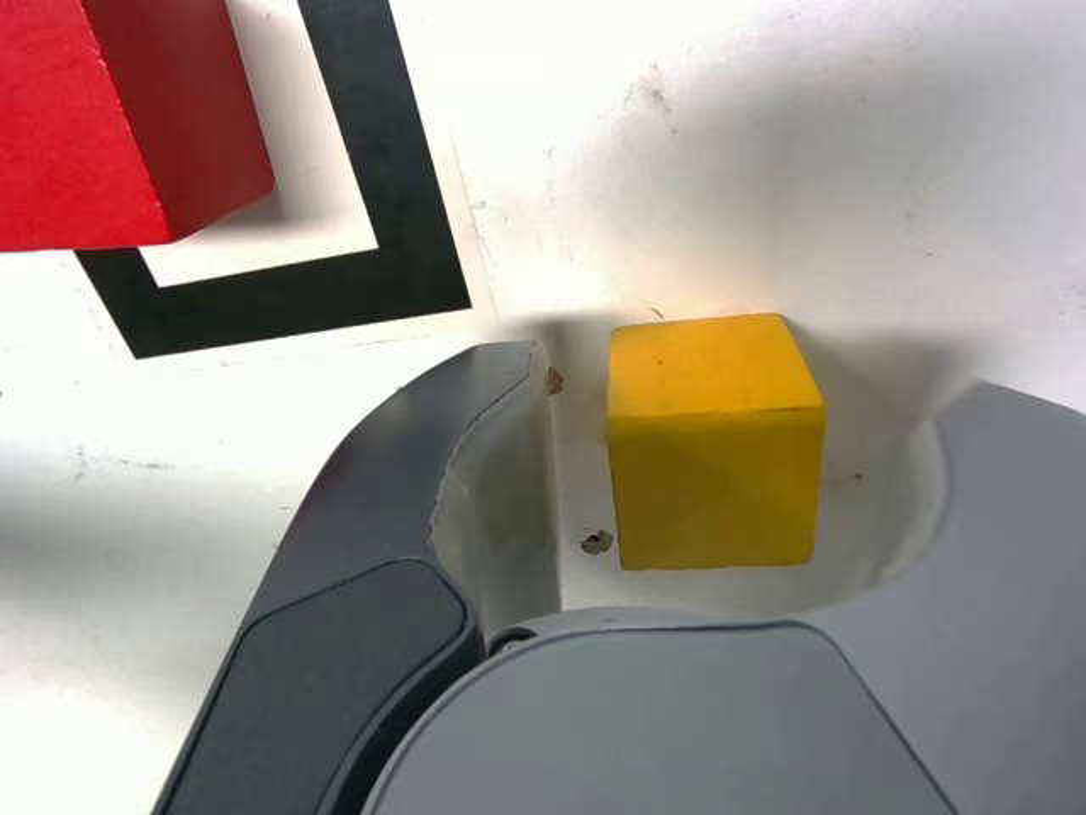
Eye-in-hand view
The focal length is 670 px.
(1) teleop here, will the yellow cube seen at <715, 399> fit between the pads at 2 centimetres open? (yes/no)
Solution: No.
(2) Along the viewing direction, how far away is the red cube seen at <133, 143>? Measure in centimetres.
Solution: About 10.8 centimetres.
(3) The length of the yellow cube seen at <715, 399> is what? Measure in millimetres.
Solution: About 55 millimetres.
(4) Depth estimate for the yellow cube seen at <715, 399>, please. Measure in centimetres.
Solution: About 12.0 centimetres.
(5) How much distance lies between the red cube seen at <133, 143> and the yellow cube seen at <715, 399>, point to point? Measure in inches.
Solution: About 4.2 inches.
